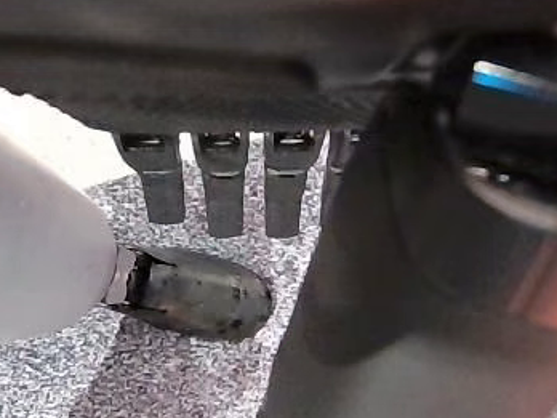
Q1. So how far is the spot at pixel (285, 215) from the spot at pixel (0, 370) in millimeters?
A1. 330 mm.

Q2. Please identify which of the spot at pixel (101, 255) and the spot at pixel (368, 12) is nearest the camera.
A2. The spot at pixel (368, 12).

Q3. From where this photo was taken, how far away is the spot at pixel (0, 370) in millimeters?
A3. 377 mm.

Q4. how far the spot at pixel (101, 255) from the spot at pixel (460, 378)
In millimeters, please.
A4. 228 mm.

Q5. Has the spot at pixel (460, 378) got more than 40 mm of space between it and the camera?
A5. Yes.

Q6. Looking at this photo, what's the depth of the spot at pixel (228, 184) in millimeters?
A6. 175 mm.

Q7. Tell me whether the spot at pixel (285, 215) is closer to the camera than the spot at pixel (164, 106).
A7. No.

